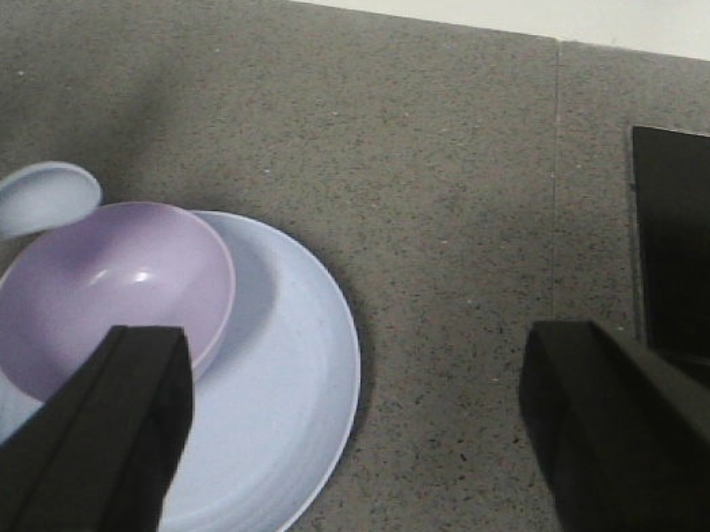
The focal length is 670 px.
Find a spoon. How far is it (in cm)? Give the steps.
Position in the image: (49, 194)
Edges: (23, 168), (39, 231)
Span in the image = sqrt((39 - 23)^2 + (231 - 168)^2) = 65 px
Real span ≈ 3.3 cm
Depth = focal length * real span / span in the image = 670 * 3.3 / 65 = 34.0 cm
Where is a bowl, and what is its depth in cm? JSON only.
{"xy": [138, 264], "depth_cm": 43.2}
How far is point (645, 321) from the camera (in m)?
0.442
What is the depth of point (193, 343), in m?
0.404
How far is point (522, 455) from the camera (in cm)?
38.4
